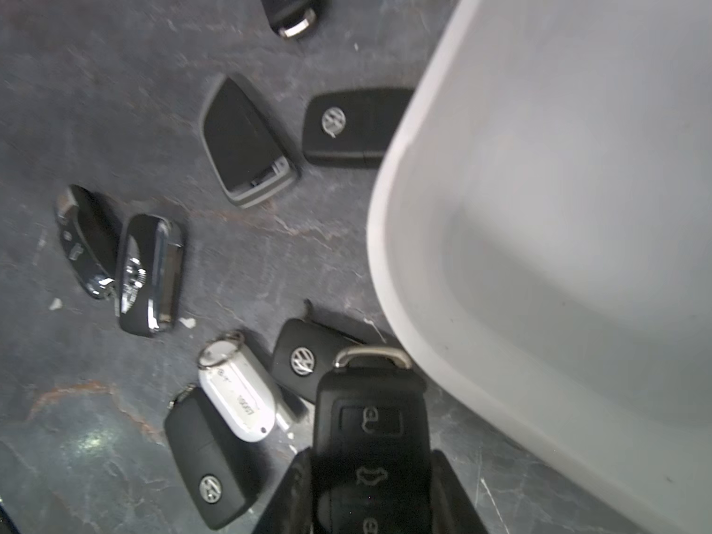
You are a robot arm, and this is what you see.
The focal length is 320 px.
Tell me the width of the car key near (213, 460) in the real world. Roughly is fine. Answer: 4 centimeters.
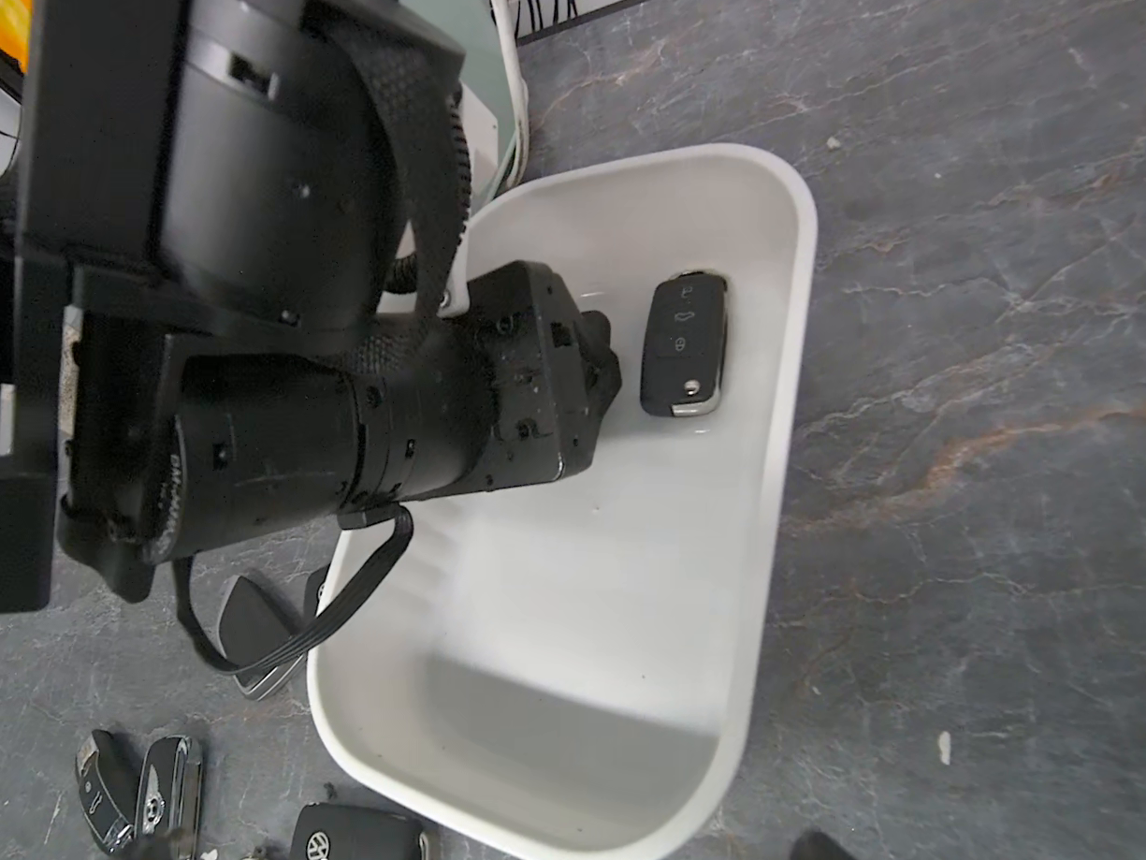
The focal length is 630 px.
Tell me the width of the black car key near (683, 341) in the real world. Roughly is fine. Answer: 3 centimeters.
